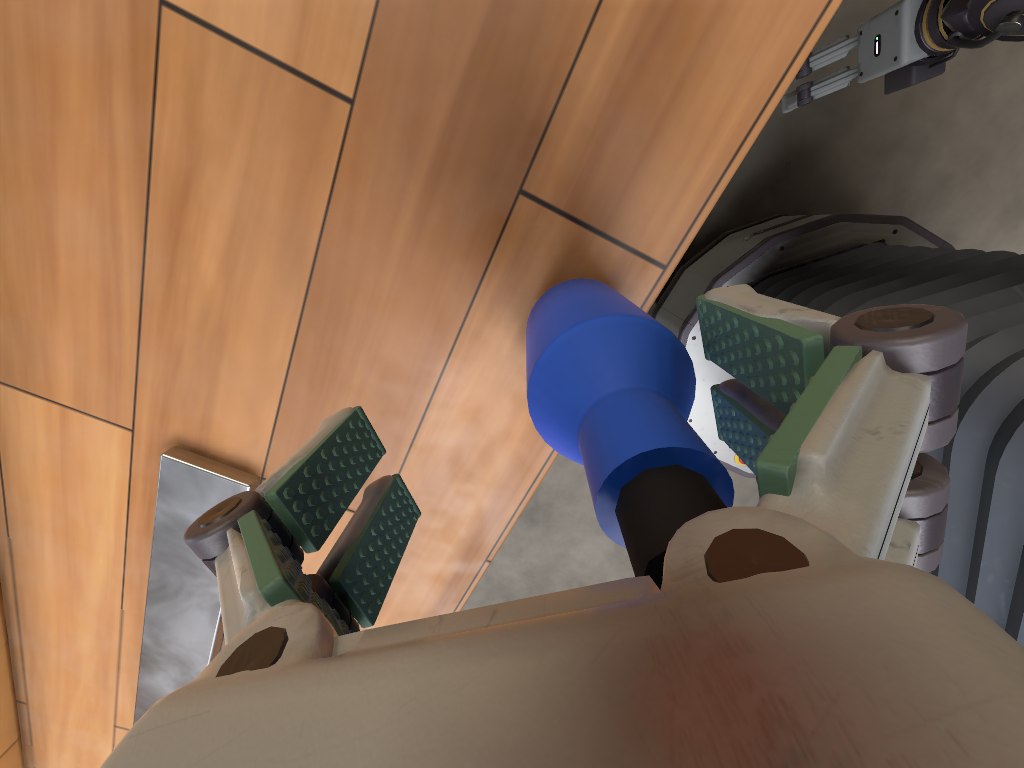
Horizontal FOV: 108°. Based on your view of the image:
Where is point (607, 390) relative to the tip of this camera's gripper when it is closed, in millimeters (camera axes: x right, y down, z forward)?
(16, -11, -30)

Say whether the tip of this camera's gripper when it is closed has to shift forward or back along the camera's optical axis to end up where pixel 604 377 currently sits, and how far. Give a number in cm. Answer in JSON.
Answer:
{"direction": "back", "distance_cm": 2.8}

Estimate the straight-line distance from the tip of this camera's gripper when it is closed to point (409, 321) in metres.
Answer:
0.105

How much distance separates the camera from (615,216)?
17.6 centimetres

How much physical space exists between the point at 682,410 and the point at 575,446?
0.031 metres

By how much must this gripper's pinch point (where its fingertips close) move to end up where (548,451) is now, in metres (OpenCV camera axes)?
(0.013, 0.029, 0.100)

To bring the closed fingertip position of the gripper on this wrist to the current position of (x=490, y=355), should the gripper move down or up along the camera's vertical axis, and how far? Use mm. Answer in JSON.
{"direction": "up", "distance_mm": 28}

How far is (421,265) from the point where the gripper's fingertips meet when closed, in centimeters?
10.8

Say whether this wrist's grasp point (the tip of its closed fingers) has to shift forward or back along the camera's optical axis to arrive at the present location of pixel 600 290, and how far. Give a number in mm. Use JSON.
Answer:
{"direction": "forward", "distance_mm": 26}

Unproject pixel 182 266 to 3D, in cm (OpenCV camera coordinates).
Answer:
(-16.9, -6.0, 19.1)

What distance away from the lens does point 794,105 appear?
483 mm

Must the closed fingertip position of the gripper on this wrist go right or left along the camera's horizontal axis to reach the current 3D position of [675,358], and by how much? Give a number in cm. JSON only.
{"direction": "right", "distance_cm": 3.9}

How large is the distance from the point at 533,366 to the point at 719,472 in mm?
64

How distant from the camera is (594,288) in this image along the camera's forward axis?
15.8 cm

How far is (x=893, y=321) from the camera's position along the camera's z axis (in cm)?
6.0

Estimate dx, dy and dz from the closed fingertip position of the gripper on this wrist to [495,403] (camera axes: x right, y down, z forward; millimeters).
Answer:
(-19, -1, 88)

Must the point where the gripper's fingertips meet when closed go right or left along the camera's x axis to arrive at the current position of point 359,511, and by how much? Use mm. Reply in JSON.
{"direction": "left", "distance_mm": 60}

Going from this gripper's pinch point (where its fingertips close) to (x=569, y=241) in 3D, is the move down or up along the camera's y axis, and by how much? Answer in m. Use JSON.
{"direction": "up", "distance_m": 0.082}

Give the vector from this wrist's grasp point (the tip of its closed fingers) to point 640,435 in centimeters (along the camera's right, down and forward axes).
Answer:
(1.8, -0.2, -5.1)

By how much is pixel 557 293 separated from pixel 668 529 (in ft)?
0.416
